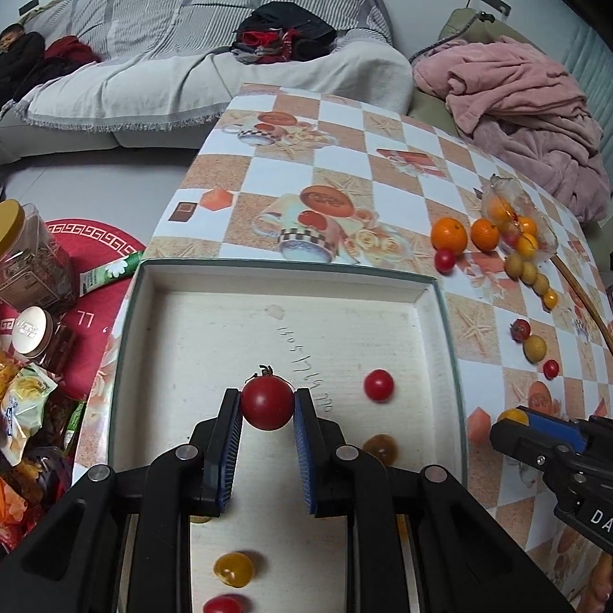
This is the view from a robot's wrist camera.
<question>Tell me the move, in the camera's own directions (left/right, up/down, forward/back), that brings the tomato at <266, 403> to where the white tray at <203, 322> is. I need it in centimeters. Positive means left and down and forward.</question>
<answer>(4.2, -3.1, 8.4)</answer>
<question>The yellow fruit at <515, 264> remains still. In the picture, must the tomato at <266, 403> travel down or up to get to it?</question>
<answer>up</answer>
<question>On the image's horizontal axis, does the tomato at <266, 403> fall left or right of the yellow fruit at <515, 264>?</question>
<answer>left</answer>
<question>Is the 5 centimetres opening of the gripper wide enough for the tomato at <266, 403>?</question>
<answer>yes</answer>
<question>The yellow fruit at <515, 264> is the target. Does the tomato at <266, 403> need to go farther from the camera or closer to it to reach it? Answer with one word.</question>
<answer>farther</answer>
